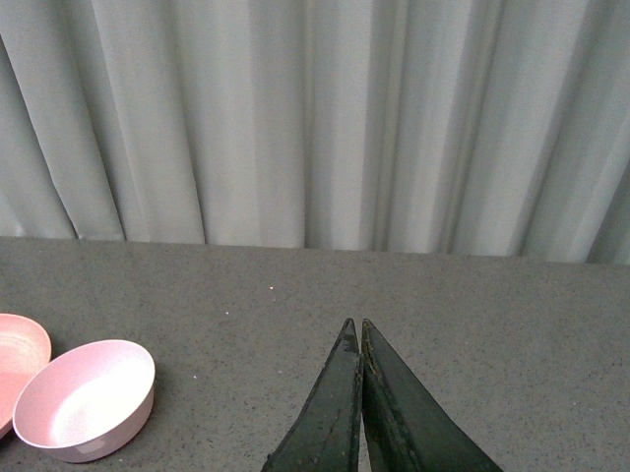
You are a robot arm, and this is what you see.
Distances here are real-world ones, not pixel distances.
Distance, pixel <293, 279> to pixel <593, 277>? A rough figure will do.
19 inches
Estimate the camera's range to pixel <524, 309>. A rough figure will do.
22 inches
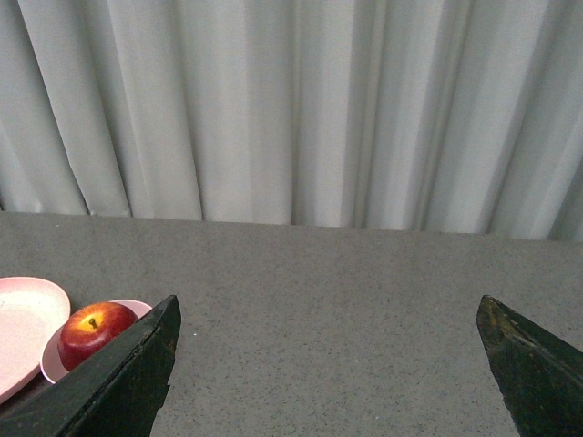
Distance, pixel <533, 237> to pixel <385, 360>? A rough figure will do.
18 inches
Estimate the camera's range to pixel <177, 292>. A rough figure will do.
21 inches
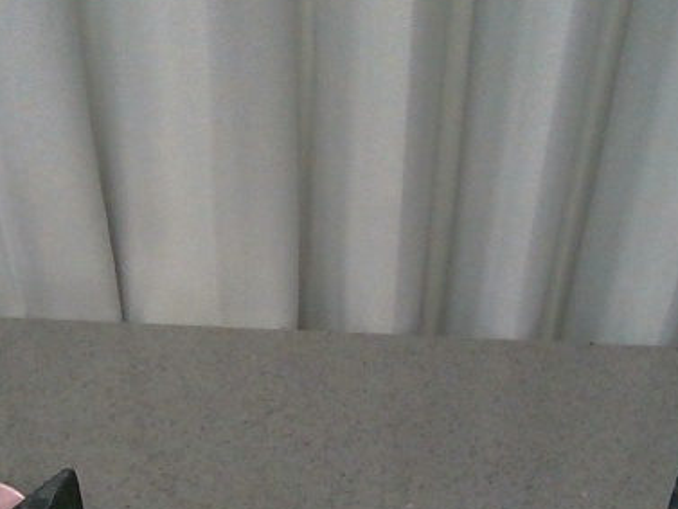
Distance, pixel <157, 434> to pixel <430, 400>? A rough figure will do.
9 inches
Estimate the camera's range to pixel <653, 227>. A rough figure will do.
26 inches
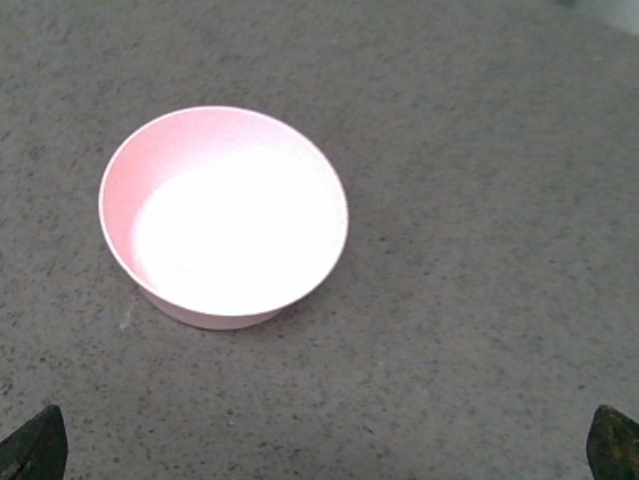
Distance, pixel <171, 118> to pixel <416, 94>? A rough figure will do.
8 inches
Estimate the camera's range to pixel <171, 118>. A rough figure will do.
13 inches
